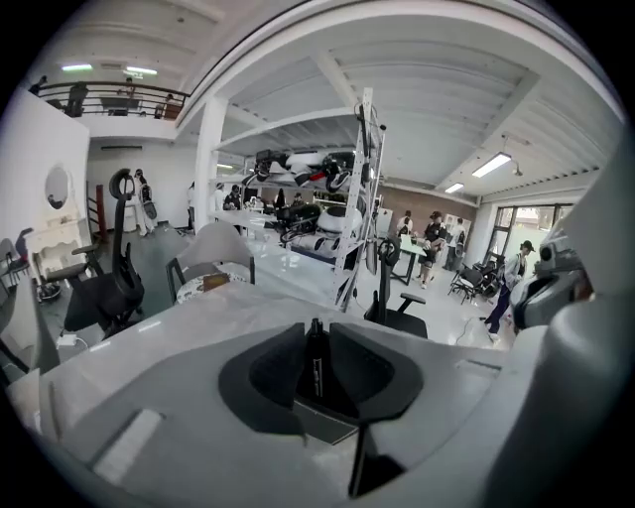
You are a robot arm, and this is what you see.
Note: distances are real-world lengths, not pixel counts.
What distance is there between the spot at pixel (x=368, y=276) and the spot at pixel (x=268, y=143)? Reply in plain English.
2.94 m
Looking at this photo, what's the depth of the spot at pixel (x=396, y=206)? Reply in plain English.
5.06 m from the camera.
Say whether the spot at pixel (x=447, y=332) sits closer to the lens than the spot at pixel (x=219, y=288) does. Return a boolean.
False
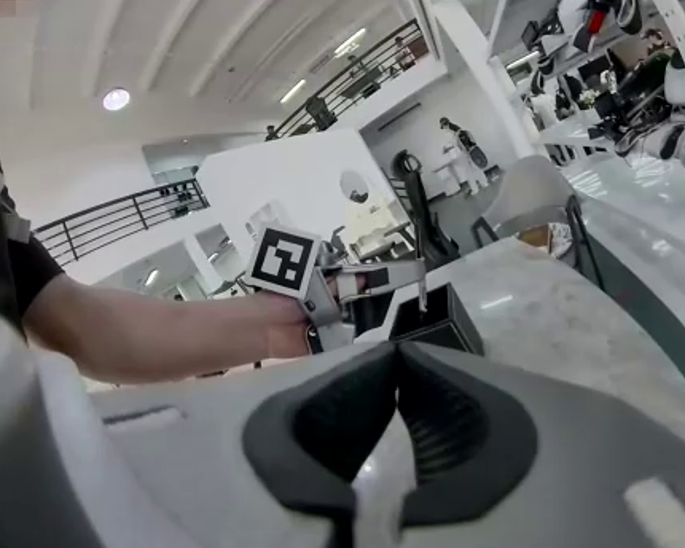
What distance is there between the spot at pixel (x=389, y=322) and the spot at pixel (x=199, y=80)? Reply in plain English.
8.11 m
Looking at this photo, what's the depth of the spot at pixel (x=199, y=80)? Reply in plain English.
5.10 m from the camera.
Say whether the spot at pixel (x=203, y=311) sits closer to the lens than the spot at pixel (x=383, y=212) does. Return a boolean.
True
